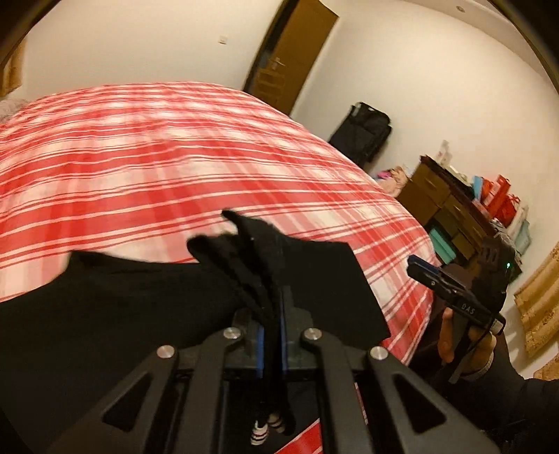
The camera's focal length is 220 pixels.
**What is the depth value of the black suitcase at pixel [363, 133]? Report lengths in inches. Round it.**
Approx. 76 inches.

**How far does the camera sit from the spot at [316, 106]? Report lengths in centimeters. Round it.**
Approx. 247 centimeters.

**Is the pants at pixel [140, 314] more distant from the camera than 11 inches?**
No.

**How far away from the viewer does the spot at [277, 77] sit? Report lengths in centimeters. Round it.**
Approx. 192 centimeters.

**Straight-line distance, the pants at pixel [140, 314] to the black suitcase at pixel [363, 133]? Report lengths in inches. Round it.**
Approx. 94 inches.

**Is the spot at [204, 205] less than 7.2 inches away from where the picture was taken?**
No.

